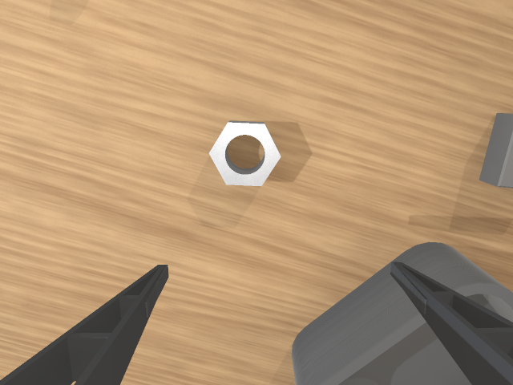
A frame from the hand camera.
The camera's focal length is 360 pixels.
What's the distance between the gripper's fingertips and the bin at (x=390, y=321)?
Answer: About 11.6 cm
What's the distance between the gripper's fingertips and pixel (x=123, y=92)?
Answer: About 16.3 cm
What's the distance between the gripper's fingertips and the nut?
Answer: About 9.9 cm
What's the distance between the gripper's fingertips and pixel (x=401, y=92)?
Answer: About 15.7 cm
